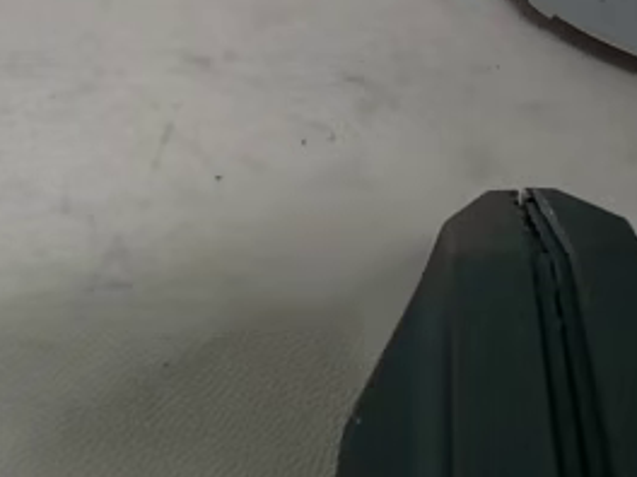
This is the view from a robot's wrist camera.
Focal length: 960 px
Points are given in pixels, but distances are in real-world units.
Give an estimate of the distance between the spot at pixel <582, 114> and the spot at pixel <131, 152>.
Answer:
67 mm
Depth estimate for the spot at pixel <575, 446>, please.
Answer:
61 mm
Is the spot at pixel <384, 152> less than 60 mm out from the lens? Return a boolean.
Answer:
False
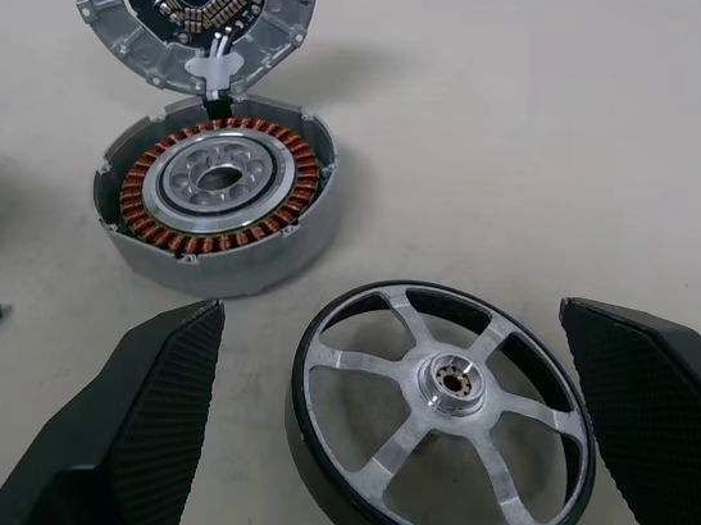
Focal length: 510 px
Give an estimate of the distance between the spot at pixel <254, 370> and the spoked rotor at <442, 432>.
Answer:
70 mm
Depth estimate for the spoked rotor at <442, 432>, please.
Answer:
131 mm
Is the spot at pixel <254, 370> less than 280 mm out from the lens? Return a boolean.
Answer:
True
